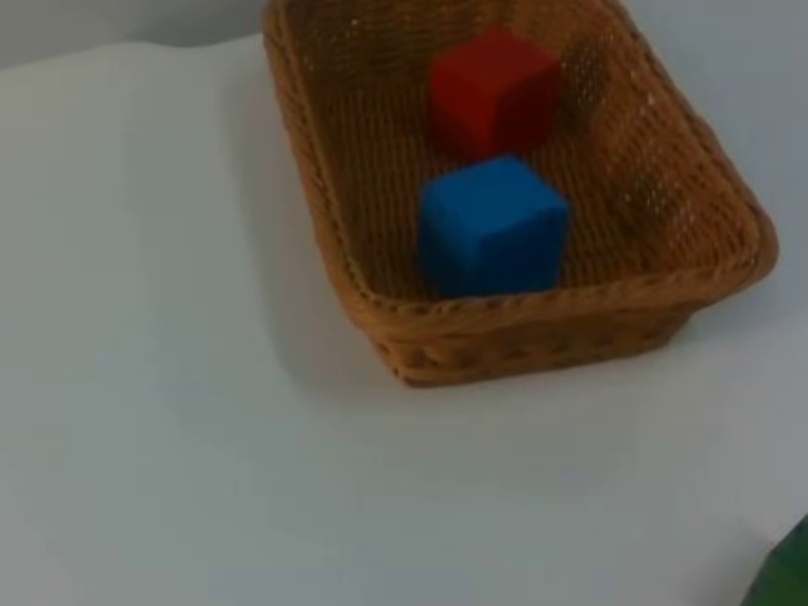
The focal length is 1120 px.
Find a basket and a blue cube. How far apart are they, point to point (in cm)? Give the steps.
Basket: pixel (531, 336), depth ≈ 49.4 cm
Blue cube: pixel (493, 225), depth ≈ 50.7 cm
Offset in the image plane ≈ 5.3 cm
Depth offset = 50.7 - 49.4 = 1.3 cm
Distance = √(offset in the image plane² + depth offset²) = √(5.3² + 1.3²) = 5.5 cm
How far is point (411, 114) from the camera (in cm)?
65.5
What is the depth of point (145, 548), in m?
0.478
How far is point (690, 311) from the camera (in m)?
0.485
